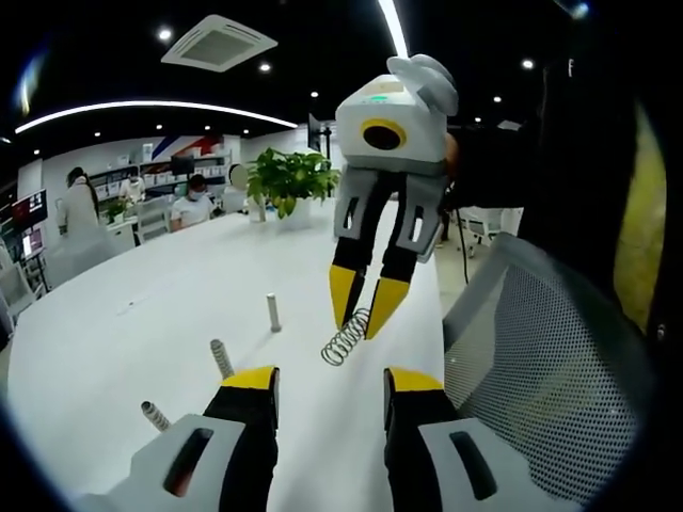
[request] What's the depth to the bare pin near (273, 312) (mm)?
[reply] 303
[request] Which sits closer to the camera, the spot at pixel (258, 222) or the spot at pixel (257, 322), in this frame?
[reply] spot at pixel (257, 322)
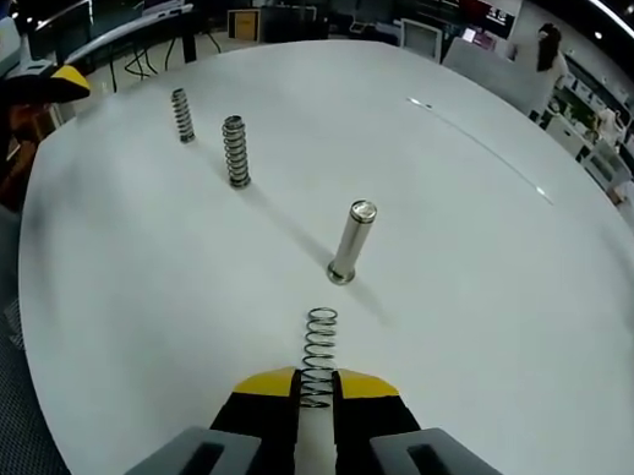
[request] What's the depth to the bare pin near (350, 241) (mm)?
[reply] 129
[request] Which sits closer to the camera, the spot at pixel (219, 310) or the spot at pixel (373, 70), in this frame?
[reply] spot at pixel (219, 310)
